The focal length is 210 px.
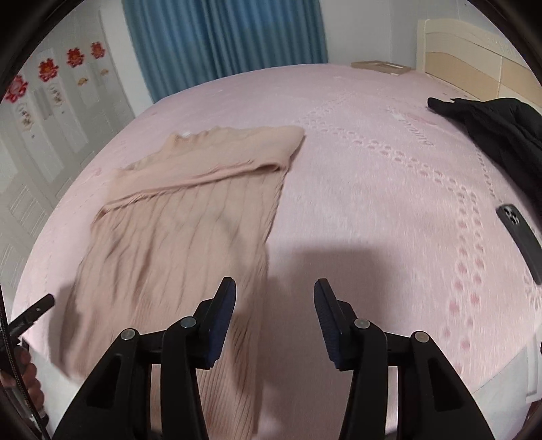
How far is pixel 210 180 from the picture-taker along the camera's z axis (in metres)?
0.296

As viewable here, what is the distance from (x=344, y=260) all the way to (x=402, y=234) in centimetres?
7.7

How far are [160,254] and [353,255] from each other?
0.215m

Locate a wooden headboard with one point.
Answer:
(474, 58)

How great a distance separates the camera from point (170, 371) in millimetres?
49

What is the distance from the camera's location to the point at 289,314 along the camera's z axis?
6.62 inches

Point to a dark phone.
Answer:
(518,237)

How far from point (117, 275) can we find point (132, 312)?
67 mm

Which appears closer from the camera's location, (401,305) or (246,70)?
(401,305)

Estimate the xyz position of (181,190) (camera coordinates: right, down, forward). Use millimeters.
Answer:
(-148, -66, 301)

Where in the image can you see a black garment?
(498, 129)

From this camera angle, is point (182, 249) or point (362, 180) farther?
point (362, 180)

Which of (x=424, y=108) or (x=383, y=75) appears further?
(x=383, y=75)

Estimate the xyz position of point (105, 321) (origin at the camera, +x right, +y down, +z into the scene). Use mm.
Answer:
(-203, 107, 172)

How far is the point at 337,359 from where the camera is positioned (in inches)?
2.57

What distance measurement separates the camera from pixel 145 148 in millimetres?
508

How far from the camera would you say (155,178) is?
0.317 meters

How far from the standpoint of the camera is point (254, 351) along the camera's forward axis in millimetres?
149

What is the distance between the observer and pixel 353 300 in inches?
6.58

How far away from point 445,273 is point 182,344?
0.230 meters
